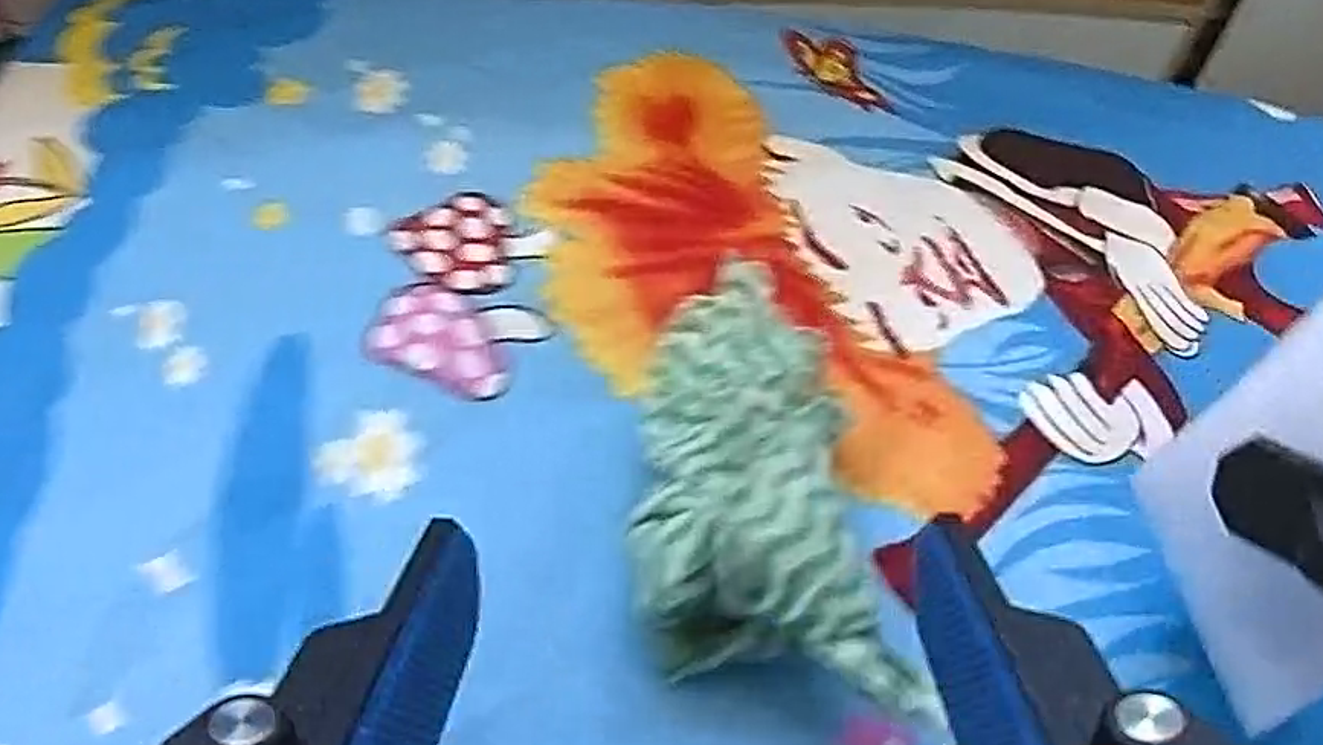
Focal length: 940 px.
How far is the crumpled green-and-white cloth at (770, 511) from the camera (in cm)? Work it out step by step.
True span ≈ 4.0 cm
Edges: (628, 556), (847, 488)
Span in the image = sqrt((847 - 628)^2 + (556 - 488)^2) = 229 px
Depth = focal length * true span / span in the image = 940 * 4.0 / 229 = 16.4 cm
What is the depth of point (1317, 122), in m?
0.401
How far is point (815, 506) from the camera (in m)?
0.158
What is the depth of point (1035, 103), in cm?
33.6
